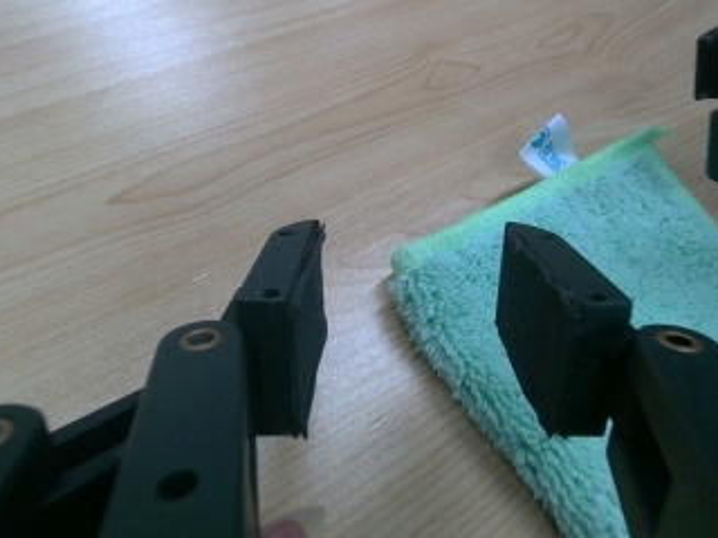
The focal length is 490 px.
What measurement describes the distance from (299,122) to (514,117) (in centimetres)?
8.8

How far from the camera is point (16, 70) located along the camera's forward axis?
17.1 cm

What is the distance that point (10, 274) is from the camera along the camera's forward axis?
0.445 feet

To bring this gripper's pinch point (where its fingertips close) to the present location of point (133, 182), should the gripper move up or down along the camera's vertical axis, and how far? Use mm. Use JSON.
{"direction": "up", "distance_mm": 23}

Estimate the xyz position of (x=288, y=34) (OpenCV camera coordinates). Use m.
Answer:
(-0.029, -0.097, 0.201)

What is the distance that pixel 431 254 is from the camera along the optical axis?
137mm

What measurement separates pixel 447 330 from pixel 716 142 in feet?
0.308

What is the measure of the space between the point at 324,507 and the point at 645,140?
0.552 feet

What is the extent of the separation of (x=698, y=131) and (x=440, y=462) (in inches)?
7.56

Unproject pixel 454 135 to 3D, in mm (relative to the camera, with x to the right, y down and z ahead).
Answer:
(37, -51, 186)

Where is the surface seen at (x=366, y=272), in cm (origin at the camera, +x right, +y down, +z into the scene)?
(0.3, 0.1, 15.1)

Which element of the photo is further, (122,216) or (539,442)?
(122,216)

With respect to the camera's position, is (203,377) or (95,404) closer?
(203,377)

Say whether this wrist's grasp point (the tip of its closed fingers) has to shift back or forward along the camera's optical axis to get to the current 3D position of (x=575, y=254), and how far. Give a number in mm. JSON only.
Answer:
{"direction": "back", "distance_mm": 20}

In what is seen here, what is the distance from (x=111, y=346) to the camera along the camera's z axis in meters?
0.130

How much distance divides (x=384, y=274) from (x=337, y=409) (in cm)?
4.4

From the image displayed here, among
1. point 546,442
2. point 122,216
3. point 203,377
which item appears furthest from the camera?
point 122,216

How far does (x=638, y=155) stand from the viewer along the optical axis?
17.4 centimetres

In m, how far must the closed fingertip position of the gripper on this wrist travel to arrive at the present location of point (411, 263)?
0.029

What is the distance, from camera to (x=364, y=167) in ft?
0.563

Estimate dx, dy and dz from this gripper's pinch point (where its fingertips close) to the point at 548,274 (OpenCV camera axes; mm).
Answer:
(23, 6, -25)

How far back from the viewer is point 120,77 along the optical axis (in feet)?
0.579

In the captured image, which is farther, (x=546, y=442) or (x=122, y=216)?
(x=122, y=216)

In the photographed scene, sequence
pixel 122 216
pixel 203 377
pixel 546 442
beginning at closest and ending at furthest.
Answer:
pixel 203 377 < pixel 546 442 < pixel 122 216

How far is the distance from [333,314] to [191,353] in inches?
2.87

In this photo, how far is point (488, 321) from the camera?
13.5 cm

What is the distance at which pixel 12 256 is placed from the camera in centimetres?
13.8
